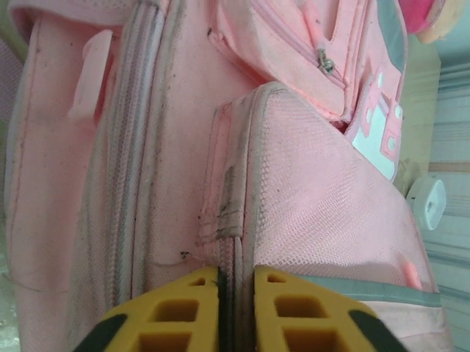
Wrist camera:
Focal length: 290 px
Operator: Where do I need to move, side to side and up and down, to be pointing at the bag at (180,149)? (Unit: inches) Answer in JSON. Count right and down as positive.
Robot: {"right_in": -0.8, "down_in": -1.3}
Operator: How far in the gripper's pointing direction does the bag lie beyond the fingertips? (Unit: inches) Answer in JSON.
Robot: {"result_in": 1.3}
